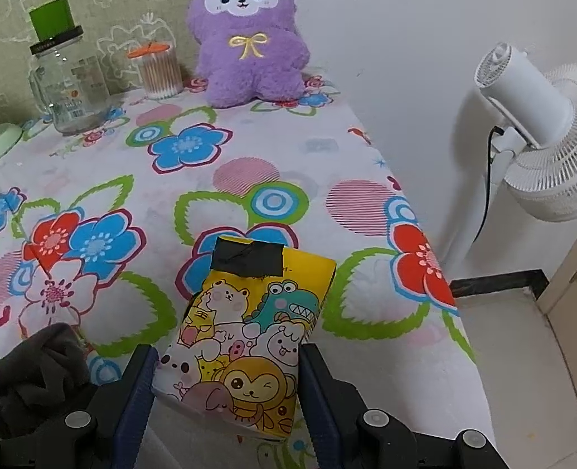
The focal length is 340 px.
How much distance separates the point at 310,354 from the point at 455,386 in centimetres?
9.9

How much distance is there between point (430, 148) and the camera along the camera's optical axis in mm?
636

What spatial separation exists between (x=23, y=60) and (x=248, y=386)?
2.037ft

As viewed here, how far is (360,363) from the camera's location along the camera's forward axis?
16.2 centimetres

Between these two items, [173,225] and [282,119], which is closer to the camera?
[173,225]

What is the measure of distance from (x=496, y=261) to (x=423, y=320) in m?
0.964

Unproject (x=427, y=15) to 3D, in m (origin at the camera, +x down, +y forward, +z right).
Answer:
(-0.362, 0.455, 0.248)

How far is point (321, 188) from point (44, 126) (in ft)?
1.496

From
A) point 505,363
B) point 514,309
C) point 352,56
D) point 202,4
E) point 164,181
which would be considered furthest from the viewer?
point 514,309

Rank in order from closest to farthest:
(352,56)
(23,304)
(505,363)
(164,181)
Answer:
(23,304)
(164,181)
(352,56)
(505,363)

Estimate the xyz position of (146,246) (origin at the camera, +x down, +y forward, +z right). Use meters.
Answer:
(0.008, 0.221, -0.097)

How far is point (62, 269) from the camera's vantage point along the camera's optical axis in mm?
208

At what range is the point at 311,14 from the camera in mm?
448

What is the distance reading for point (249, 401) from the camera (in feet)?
0.321

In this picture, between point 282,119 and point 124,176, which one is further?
point 282,119

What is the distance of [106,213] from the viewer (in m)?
0.250

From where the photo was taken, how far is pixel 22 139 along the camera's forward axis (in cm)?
40.4

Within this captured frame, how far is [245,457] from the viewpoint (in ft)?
0.419

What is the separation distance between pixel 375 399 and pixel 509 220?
0.901 meters

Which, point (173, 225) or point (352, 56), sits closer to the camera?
point (173, 225)

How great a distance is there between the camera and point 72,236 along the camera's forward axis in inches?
9.19

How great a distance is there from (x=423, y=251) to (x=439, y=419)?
0.110 meters

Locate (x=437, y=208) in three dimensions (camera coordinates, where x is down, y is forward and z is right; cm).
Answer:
(-6.5, 74.5, 34.7)
